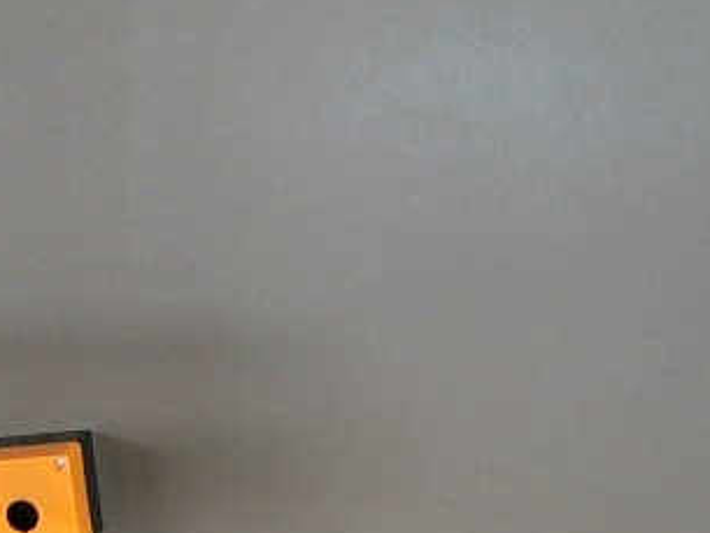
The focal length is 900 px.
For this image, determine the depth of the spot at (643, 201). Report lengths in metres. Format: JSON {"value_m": 0.631}
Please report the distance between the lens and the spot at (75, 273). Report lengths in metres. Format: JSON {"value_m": 0.617}
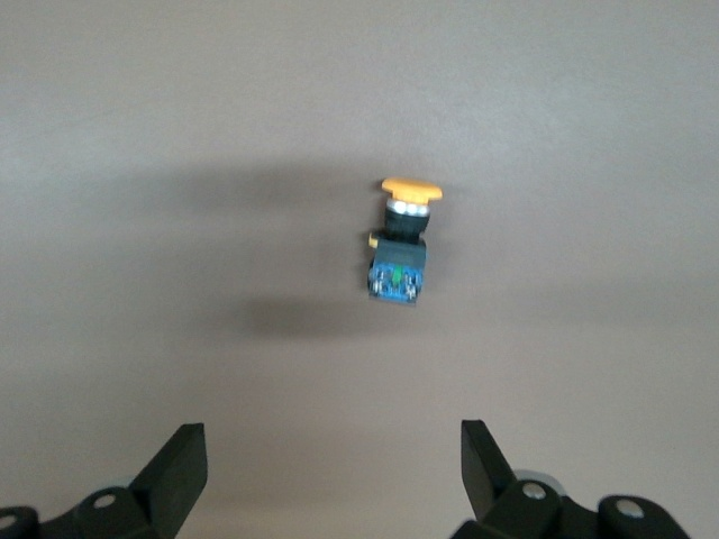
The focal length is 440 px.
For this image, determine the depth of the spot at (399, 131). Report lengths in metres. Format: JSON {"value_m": 0.287}
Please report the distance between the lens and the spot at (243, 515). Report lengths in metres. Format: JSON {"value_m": 0.373}
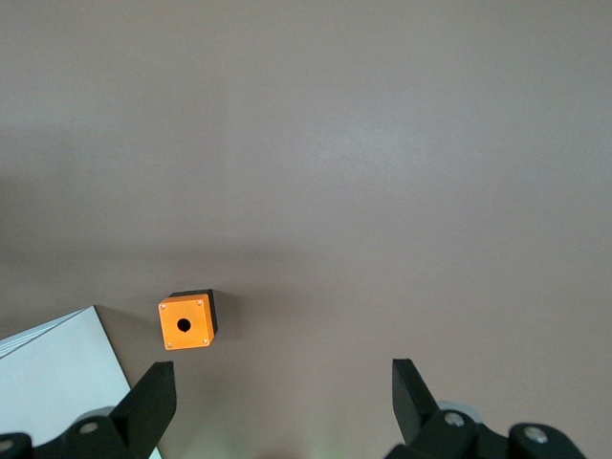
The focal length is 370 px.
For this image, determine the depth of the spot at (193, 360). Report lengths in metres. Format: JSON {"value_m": 0.654}
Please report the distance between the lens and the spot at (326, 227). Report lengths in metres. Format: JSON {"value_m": 0.625}
